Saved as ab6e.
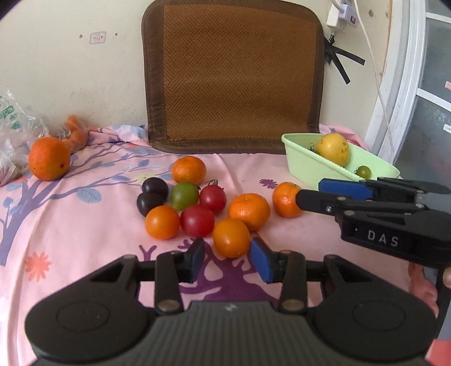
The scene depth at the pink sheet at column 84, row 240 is 0.156 m.
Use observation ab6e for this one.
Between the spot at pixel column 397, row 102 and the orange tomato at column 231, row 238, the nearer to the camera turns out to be the orange tomato at column 231, row 238.
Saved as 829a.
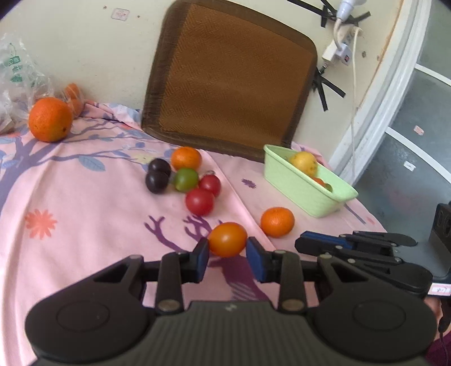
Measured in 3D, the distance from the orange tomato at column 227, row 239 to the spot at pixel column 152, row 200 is 0.099 m.
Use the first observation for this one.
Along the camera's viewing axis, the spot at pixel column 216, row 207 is 0.204 m out.
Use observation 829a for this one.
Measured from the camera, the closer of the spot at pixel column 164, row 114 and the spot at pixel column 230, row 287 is the spot at pixel column 230, row 287.
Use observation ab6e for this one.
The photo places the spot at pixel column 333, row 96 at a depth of 0.472 m.
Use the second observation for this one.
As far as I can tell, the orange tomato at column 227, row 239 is 0.152 m from the camera.
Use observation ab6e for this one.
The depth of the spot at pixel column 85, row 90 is 0.309 m.
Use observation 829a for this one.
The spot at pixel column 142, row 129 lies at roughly 0.371 m from the camera.
